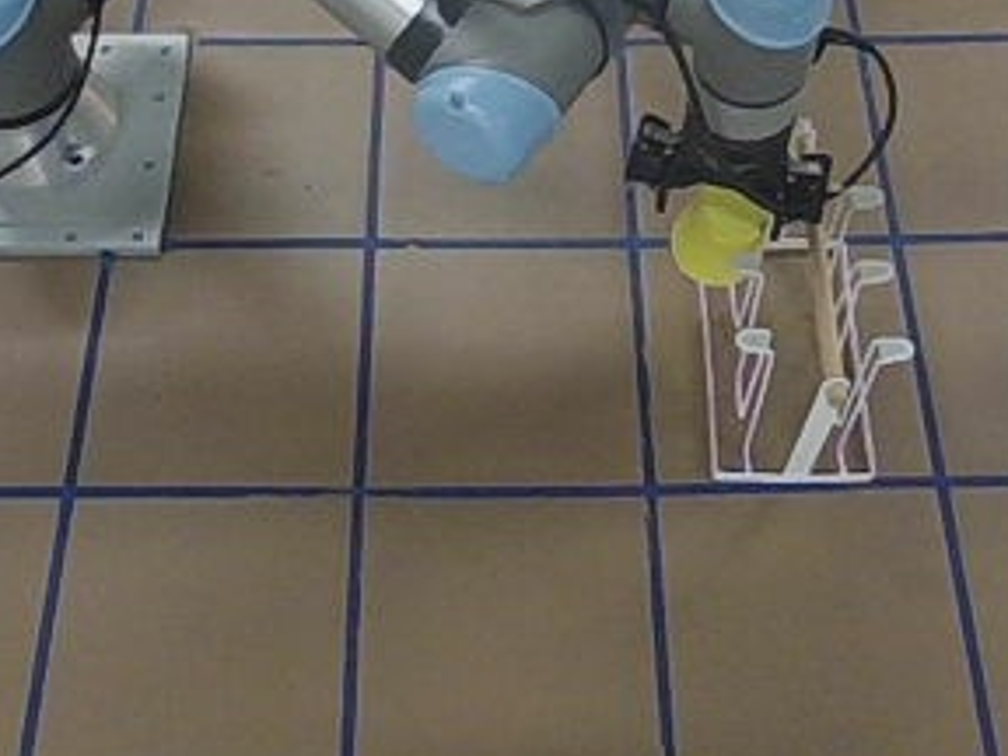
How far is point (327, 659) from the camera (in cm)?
99.5
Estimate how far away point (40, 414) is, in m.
1.097
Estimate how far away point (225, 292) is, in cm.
115.7
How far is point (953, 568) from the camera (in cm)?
102.6
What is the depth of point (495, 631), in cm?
100.4
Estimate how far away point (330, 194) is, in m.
1.204
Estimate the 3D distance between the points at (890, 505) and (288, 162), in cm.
62.3
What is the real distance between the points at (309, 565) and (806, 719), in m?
0.401
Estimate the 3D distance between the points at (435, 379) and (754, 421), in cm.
27.4
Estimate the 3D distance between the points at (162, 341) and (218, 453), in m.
0.120
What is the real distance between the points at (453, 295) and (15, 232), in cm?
40.6
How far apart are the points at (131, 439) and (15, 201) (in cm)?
26.7
